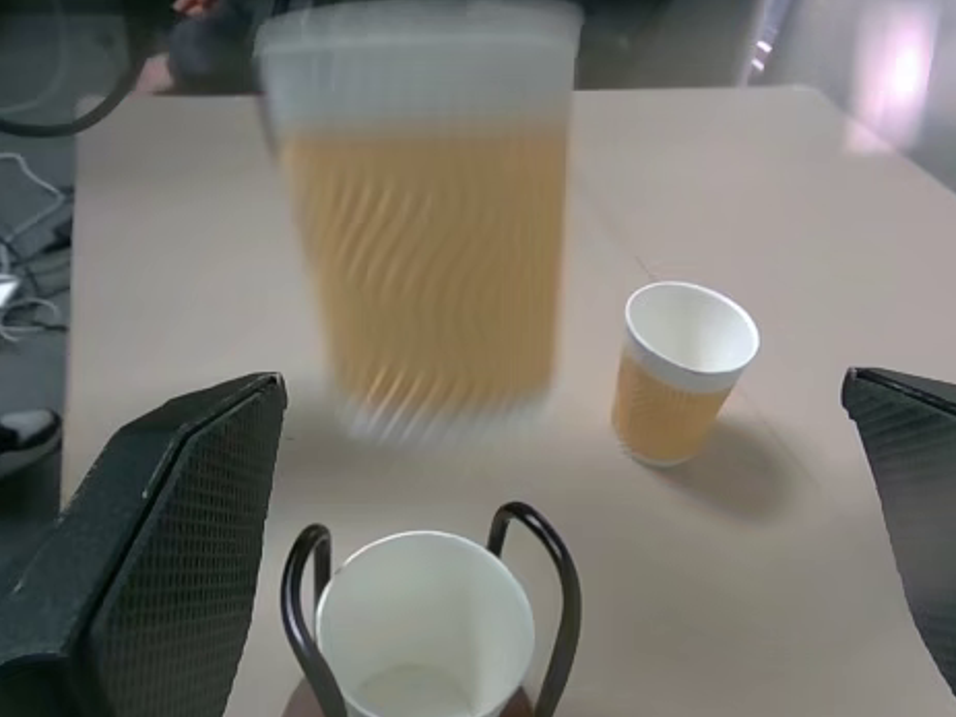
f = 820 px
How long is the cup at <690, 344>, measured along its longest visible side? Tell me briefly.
About 10.1 cm.
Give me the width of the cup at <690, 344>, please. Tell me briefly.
About 6.1 cm across.
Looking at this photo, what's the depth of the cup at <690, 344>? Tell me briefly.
I'd say 45.7 cm.
